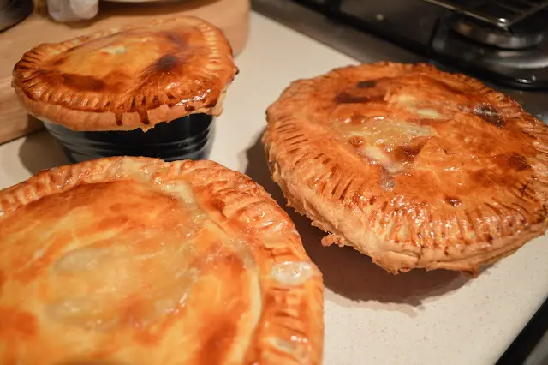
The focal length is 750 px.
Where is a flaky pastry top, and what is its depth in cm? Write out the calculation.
Pixel: (412, 163)
Endpoints: (268, 127), (545, 196)
Span in the image = √((545 - 268)² + (196 - 127)²) = 285 px
Real span ≈ 16.3 cm
Distance from the camera = focal length × real span / span in the image = 750 × 16.3 / 285 = 42.9 cm
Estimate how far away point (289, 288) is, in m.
0.363
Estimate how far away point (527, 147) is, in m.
0.443
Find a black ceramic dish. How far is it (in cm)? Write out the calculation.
Pixel: (139, 141)
Endpoints: (61, 143), (211, 136)
Span in the image = √((211 - 61)² + (143 - 136)²) = 150 px
Real span ≈ 9.0 cm
Distance from the camera = focal length × real span / span in the image = 750 × 9.0 / 150 = 45.0 cm
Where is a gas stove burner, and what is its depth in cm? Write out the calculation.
Pixel: (501, 34)
Endpoints: (452, 27), (544, 38)
Span in the image = √((544 - 452)² + (38 - 27)²) = 93 px
Real span ≈ 7.1 cm
Distance from the camera = focal length × real span / span in the image = 750 × 7.1 / 93 = 57.3 cm
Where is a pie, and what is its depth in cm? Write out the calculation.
Pixel: (128, 76)
Endpoints: (16, 90), (232, 62)
Span in the image = √((232 - 16)² + (90 - 62)²) = 218 px
Real span ≈ 12.9 cm
Distance from the camera = focal length × real span / span in the image = 750 × 12.9 / 218 = 44.4 cm
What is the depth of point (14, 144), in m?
0.515
